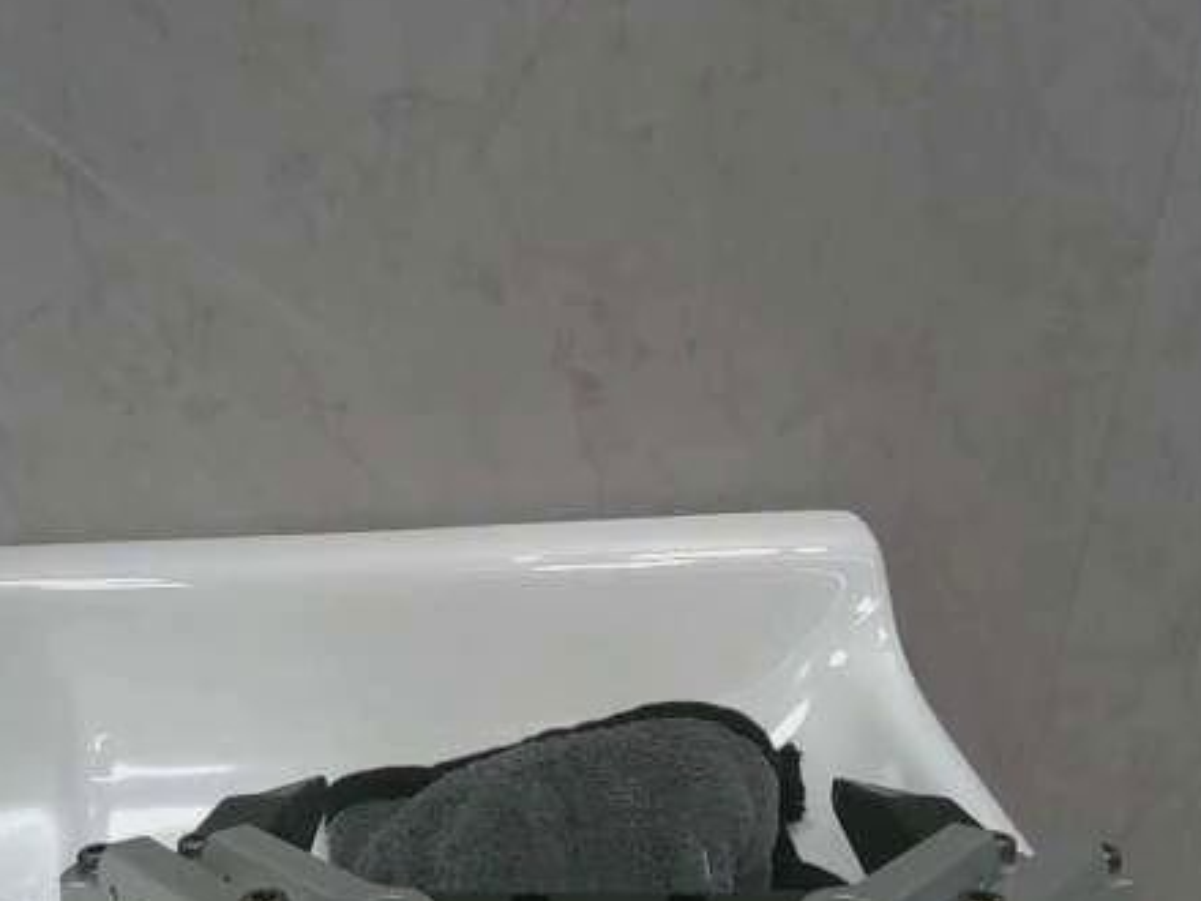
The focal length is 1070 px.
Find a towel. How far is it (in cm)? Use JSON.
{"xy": [585, 801], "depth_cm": 22.2}
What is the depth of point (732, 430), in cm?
30.2
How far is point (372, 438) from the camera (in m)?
0.29
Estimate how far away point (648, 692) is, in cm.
28.4
